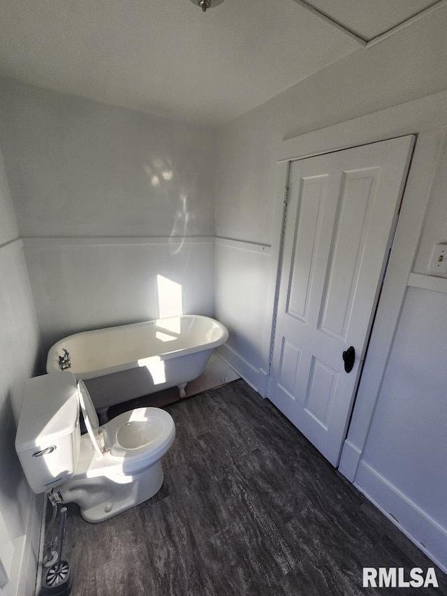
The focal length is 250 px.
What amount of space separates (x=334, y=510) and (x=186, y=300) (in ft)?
6.84

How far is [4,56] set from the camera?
54.8 inches

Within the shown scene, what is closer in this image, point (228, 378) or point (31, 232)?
point (31, 232)

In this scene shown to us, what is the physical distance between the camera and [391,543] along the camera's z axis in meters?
1.25

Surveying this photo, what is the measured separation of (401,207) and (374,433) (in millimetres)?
1199

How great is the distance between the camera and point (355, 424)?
1470 mm

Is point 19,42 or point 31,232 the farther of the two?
point 31,232

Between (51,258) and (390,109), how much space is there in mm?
2427

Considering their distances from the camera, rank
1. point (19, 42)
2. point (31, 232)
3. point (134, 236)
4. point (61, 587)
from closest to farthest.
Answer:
point (61, 587) < point (19, 42) < point (31, 232) < point (134, 236)

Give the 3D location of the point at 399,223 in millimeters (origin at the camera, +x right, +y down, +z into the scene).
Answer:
(809, -344, 1141)

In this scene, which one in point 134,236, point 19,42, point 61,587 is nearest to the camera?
point 61,587

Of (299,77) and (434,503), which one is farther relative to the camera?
(299,77)

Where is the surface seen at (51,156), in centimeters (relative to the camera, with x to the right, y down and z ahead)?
(-133, -109, 191)

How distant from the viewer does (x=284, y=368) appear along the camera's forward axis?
6.47 ft

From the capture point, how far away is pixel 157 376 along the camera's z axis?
1987 mm

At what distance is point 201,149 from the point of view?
2443 millimetres

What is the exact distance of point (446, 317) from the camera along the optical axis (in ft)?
3.43

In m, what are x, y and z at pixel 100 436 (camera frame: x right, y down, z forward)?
(-0.66, 0.75, 1.34)

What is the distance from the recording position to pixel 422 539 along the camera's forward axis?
1.22 m

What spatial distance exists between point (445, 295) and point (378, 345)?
39 cm

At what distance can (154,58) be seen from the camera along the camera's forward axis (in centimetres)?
133

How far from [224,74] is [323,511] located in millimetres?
2578

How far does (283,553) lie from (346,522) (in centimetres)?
39
